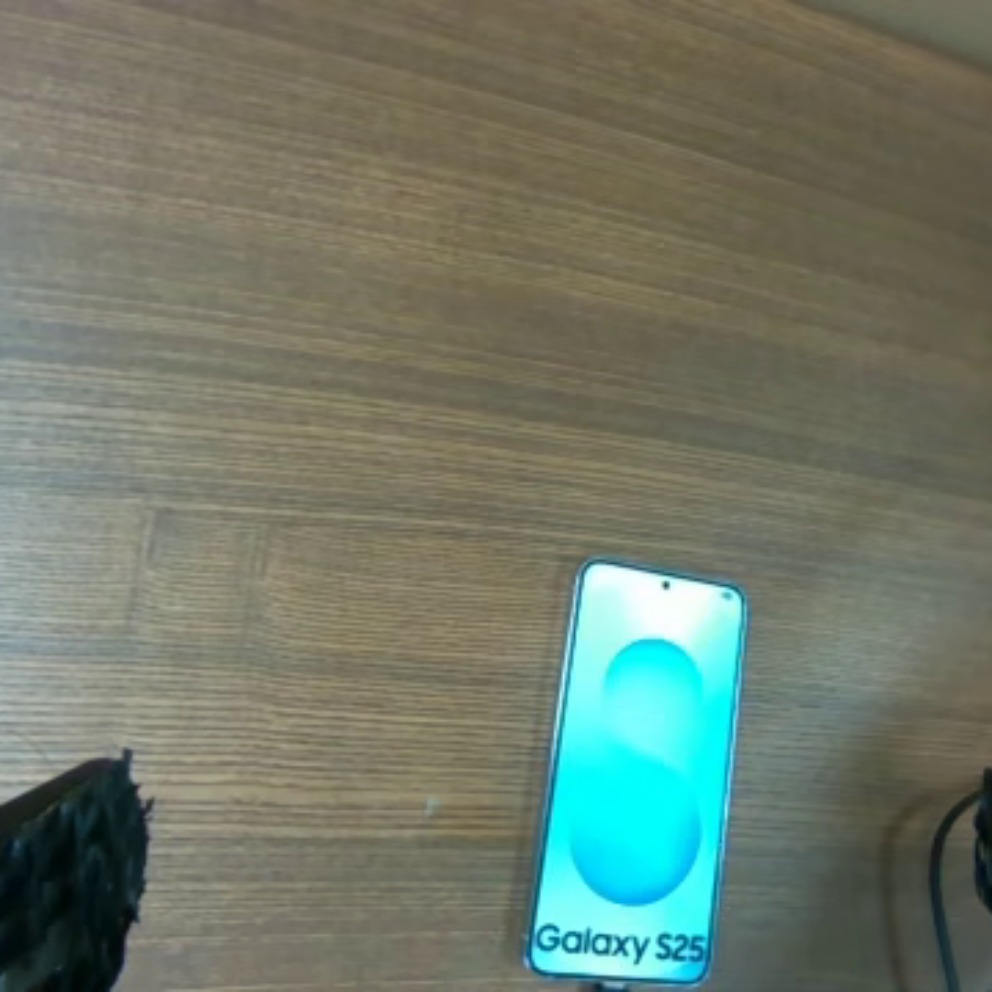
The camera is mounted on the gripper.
<question>How much up or down, in tool terms, separates the jaws' aim from the phone at (626,891)?</question>
<answer>Down: 7.6 in.</answer>
<question>gripper pushed 10 in where it points... still short of the phone at (626,891)? (Y/N)</question>
<answer>N.</answer>
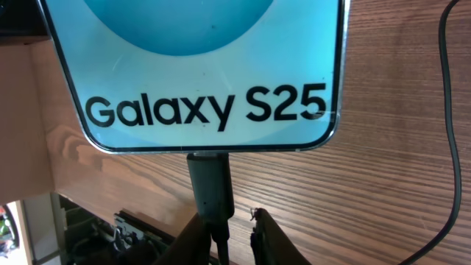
<question>How much up or down, in tool terms, separates the jaws' aim from the phone at (202,76)?</question>
<answer>Up: 2.3 in.</answer>
